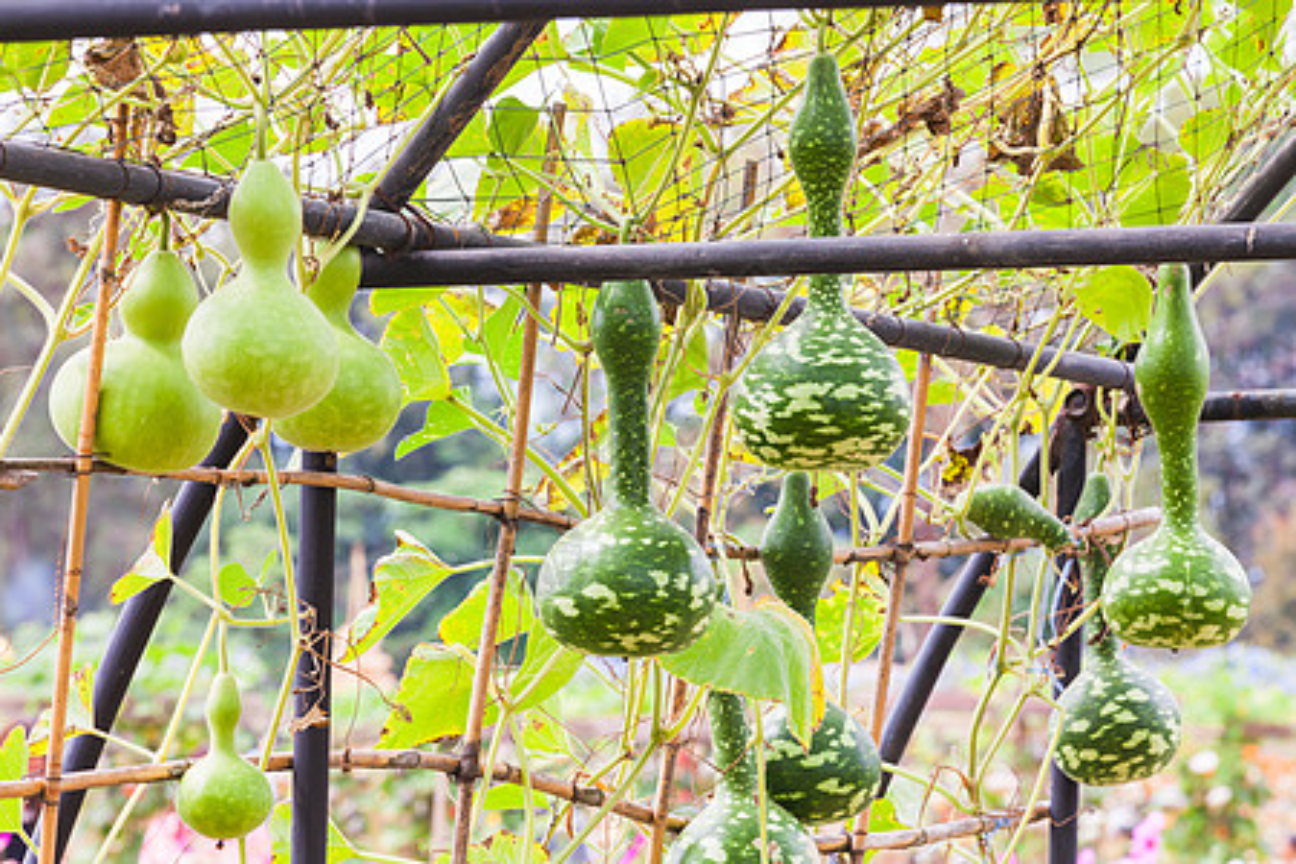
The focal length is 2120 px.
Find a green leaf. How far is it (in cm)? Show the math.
Pixel: (758, 660)
Opposite edges: (698, 640), (822, 686)
Size in pixels = sqrt((822 - 698)**2 + (686 - 640)**2) = 132 px
True size ~ 11.7 cm
Distance from the camera = focal length * true size / size in pixels = 2120 * 11.7 / 132 = 187.9 cm
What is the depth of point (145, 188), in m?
1.658
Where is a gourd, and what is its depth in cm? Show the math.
Pixel: (825, 344)
Opposite edges: (822, 468), (825, 56)
Size in pixels = sqrt((825 - 822)**2 + (468 - 56)**2) = 412 px
True size ~ 36.3 cm
Distance from the camera = focal length * true size / size in pixels = 2120 * 36.3 / 412 = 186.8 cm
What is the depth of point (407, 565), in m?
2.234
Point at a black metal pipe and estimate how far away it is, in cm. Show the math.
Pixel: (917, 332)
Opposite edges: (658, 286), (1130, 378)
Size in pixels = sqrt((1130 - 658)**2 + (378 - 286)**2) = 481 px
True size ~ 53.8 cm
Distance from the camera = focal length * true size / size in pixels = 2120 * 53.8 / 481 = 237.1 cm
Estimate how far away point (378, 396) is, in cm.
163.7
